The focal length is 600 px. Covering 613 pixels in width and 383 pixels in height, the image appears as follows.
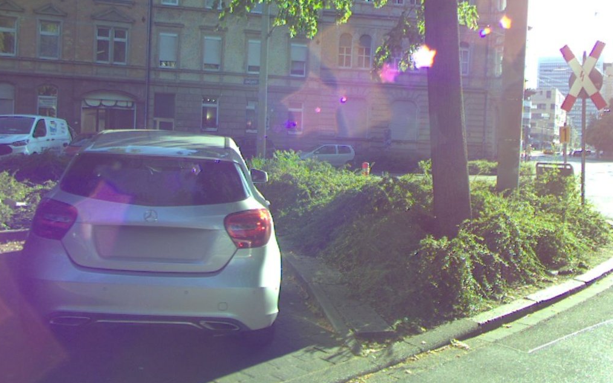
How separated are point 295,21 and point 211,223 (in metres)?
7.03

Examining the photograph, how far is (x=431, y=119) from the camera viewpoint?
656 centimetres

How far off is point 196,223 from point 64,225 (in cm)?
82

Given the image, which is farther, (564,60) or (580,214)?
(564,60)

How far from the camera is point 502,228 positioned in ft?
22.7

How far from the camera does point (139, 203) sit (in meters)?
3.64

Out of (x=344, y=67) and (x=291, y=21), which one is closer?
(x=291, y=21)

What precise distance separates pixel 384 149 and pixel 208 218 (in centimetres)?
3035

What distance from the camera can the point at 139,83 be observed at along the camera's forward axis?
3400 cm

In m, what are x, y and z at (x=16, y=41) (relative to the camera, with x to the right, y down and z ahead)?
(-15.82, -7.86, 30.58)

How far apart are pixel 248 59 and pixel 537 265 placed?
1222 inches

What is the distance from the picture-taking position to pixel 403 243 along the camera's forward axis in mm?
5954

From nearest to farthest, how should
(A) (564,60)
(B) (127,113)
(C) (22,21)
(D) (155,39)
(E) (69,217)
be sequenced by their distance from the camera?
(E) (69,217)
(A) (564,60)
(C) (22,21)
(D) (155,39)
(B) (127,113)

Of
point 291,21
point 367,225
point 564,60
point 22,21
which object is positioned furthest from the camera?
point 22,21

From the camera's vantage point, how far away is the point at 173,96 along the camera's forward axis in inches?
1377

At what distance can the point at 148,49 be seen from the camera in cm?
3414

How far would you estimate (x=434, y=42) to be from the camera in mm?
6460

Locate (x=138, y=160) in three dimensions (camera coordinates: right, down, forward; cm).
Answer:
(-112, -19, 385)

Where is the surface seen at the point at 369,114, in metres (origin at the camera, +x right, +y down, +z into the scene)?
(4.04, -4.86, 39.37)

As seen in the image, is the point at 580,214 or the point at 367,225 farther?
the point at 580,214

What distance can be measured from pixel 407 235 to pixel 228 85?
31378 millimetres

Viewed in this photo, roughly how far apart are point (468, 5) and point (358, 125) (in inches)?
1261

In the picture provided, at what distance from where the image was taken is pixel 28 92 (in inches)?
1227
